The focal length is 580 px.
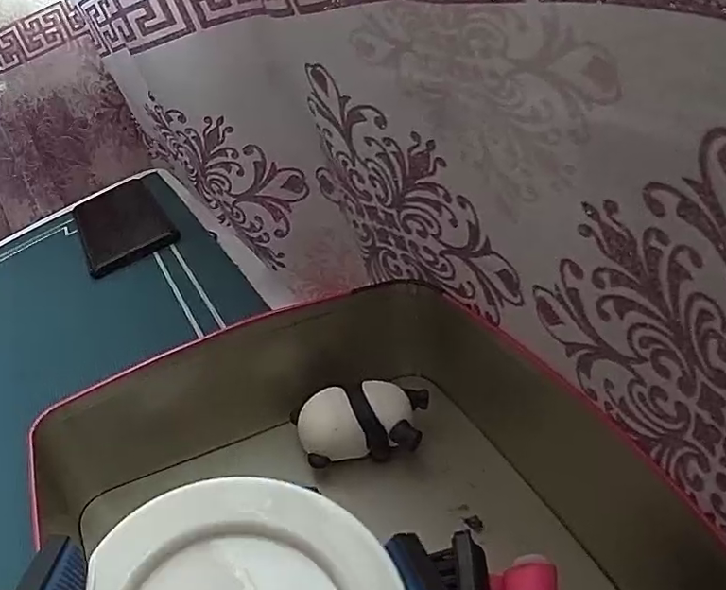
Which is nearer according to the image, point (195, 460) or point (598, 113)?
point (598, 113)

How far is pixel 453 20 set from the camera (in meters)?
0.135

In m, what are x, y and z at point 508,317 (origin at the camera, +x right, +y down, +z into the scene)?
(0.053, 0.007, 0.208)

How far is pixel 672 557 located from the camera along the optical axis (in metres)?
0.153

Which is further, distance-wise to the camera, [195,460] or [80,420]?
[195,460]

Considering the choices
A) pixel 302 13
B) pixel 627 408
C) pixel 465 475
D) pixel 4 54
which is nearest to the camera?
pixel 627 408

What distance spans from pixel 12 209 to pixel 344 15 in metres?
0.538

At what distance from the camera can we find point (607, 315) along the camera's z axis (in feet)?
0.493

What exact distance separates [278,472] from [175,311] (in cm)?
16.9

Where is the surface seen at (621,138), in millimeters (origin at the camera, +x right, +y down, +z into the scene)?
(57, -35, 115)

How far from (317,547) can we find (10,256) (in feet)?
1.762

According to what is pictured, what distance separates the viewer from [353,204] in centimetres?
25.9

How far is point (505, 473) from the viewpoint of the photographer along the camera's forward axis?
228 mm

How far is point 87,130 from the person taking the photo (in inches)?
22.69

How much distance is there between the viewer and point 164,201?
1.697 ft

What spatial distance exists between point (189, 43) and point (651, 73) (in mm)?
230

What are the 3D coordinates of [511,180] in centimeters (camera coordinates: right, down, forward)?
(4.2, -3.2, 15.7)

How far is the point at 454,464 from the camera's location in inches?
9.21

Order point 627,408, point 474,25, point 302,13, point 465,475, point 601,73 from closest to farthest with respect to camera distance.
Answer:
point 601,73, point 474,25, point 627,408, point 302,13, point 465,475

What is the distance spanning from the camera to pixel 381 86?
0.187 m

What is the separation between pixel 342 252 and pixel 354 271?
1.2 centimetres

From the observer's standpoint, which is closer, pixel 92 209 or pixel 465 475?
pixel 465 475
